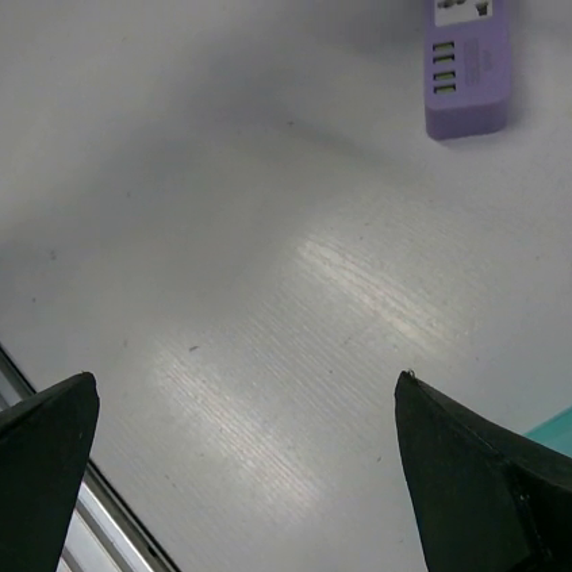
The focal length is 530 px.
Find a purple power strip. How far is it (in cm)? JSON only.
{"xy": [465, 54], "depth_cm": 31.7}
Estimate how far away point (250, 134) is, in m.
0.404
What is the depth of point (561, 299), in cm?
29.5
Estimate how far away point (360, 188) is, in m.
0.358
